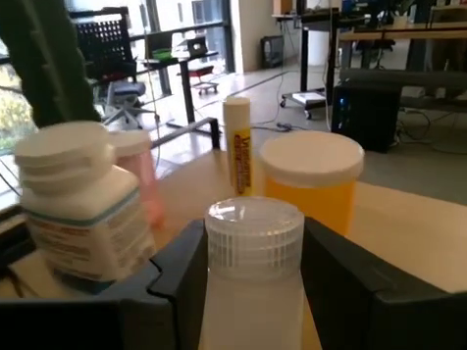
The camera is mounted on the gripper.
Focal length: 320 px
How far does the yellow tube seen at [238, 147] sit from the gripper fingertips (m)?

The yellow tube seen at [238, 147] is 0.103 m away.

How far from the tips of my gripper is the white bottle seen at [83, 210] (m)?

The gap is 0.068 m.

